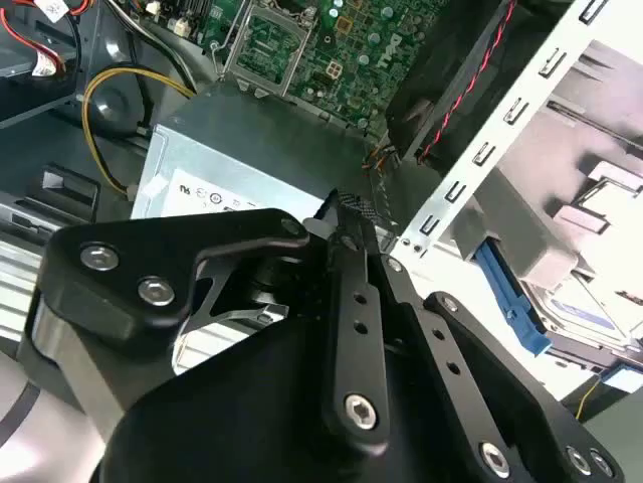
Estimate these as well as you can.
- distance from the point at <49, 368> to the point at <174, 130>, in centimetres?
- Approximately 14.7 centimetres.
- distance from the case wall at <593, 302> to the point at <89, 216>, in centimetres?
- Approximately 38.3 centimetres.
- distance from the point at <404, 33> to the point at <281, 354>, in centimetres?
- Approximately 28.9 centimetres.
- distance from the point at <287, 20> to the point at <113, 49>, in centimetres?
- Approximately 14.6 centimetres.
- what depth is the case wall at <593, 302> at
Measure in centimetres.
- About 33.1 centimetres.
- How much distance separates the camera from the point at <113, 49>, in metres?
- It's about 0.318 metres away.
